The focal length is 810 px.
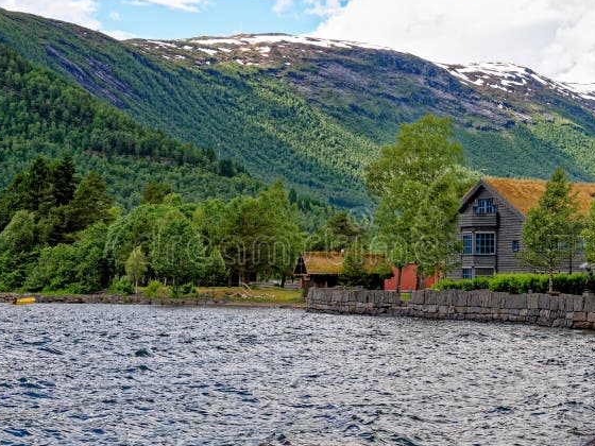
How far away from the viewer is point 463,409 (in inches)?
773

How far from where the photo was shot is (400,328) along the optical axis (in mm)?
50475

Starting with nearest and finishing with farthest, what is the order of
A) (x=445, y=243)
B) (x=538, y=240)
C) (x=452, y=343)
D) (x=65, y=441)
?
(x=65, y=441) → (x=452, y=343) → (x=538, y=240) → (x=445, y=243)

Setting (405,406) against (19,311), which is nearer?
(405,406)

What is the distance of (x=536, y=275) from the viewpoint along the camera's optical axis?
60.5 meters

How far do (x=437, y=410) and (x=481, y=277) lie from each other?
154ft

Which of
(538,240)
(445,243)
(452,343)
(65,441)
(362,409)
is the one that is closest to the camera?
(65,441)

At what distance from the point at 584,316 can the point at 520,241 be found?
21509 mm

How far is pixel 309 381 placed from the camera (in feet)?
81.2

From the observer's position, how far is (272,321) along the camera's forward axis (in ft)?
197

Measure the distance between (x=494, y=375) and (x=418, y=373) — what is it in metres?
2.50

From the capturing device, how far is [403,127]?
7876 centimetres

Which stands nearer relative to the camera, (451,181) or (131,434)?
(131,434)

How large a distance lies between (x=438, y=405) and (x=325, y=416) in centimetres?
332

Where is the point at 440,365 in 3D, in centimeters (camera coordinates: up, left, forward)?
(-514, -514, 2907)

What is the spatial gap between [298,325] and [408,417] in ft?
119

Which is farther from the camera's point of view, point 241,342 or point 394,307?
point 394,307

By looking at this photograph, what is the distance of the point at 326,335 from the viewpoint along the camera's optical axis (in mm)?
45080

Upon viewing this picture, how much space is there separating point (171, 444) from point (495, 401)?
29.2ft

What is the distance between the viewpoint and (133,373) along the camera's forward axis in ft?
88.1

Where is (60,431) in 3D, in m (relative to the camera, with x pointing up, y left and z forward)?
(-4.43, 5.04, 17.10)

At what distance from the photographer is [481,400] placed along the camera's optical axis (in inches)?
820

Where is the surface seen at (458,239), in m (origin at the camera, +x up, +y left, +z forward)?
(-1.54, -15.03, 75.69)
